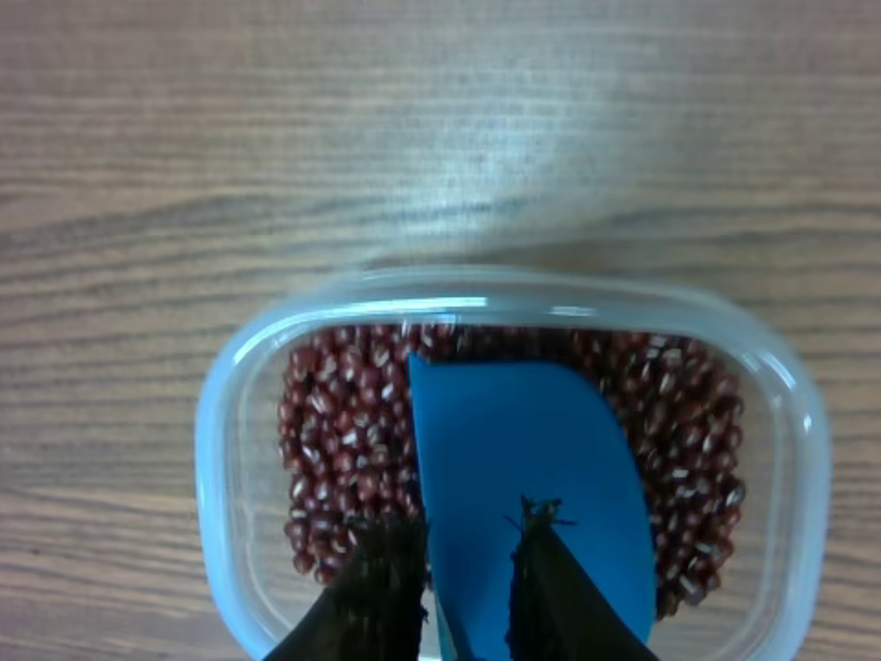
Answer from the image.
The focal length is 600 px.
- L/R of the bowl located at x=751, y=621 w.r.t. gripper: Right.
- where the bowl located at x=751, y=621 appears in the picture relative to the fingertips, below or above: Below.
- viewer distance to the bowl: 6.2 inches.
